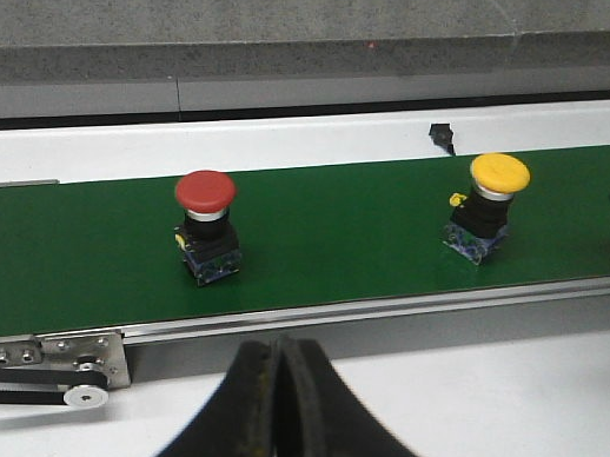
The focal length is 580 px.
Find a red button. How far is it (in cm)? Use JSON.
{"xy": [203, 190], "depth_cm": 36.4}
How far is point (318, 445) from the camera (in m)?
0.078
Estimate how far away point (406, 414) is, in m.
0.415
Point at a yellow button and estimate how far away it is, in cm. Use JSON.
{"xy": [498, 172], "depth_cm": 38.2}
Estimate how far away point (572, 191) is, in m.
0.484
